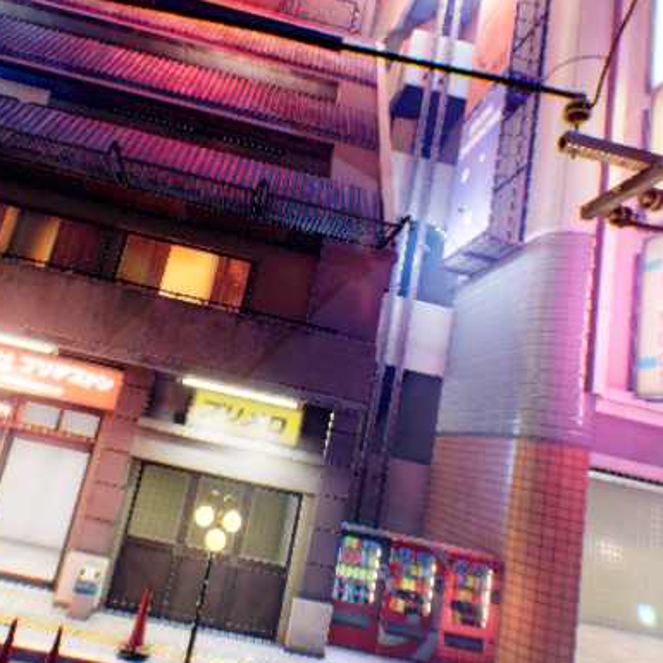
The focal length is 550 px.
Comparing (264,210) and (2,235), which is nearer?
(264,210)

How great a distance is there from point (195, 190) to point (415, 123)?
1390 centimetres

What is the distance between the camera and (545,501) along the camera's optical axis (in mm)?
11333

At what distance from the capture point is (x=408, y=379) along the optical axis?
63.6 ft

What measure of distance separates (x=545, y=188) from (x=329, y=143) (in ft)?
16.7

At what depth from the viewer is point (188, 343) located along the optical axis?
939 cm

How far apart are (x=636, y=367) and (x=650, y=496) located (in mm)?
10702

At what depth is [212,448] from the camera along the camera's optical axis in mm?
10069

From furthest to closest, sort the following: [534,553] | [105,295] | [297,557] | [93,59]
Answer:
1. [93,59]
2. [534,553]
3. [297,557]
4. [105,295]

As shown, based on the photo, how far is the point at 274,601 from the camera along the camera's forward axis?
33.2 ft

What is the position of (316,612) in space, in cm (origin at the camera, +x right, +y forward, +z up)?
(-33, 1001, -489)

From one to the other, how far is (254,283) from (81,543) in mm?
5723

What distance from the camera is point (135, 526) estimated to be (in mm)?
12424

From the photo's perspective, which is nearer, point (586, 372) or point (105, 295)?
point (105, 295)

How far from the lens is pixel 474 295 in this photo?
15606 mm

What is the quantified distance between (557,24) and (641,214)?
5.55 metres

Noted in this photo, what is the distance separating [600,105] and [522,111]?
2.32m

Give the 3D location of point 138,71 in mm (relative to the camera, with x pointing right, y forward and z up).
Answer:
(-4706, 12609, 6327)

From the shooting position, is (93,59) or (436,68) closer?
(436,68)

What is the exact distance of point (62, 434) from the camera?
10181mm

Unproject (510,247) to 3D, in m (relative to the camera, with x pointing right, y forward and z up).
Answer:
(4.29, 13.85, 2.11)

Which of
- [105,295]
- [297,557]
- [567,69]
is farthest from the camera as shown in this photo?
[567,69]

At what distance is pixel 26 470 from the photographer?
40.7 ft
